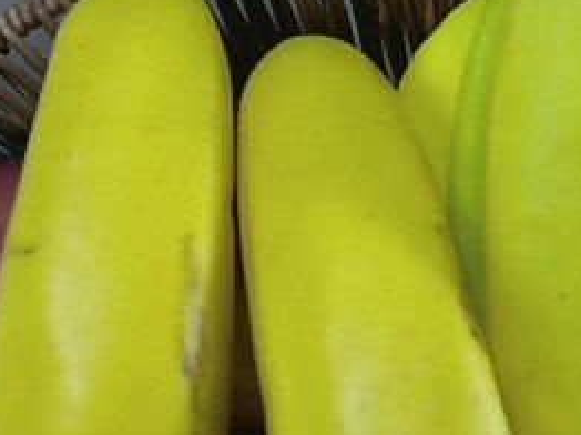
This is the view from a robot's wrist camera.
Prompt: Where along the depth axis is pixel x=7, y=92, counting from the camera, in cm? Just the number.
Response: 26.1

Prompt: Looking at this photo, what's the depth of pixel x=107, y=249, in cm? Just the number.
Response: 16.7

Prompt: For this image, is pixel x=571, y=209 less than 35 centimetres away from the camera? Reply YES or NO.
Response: YES

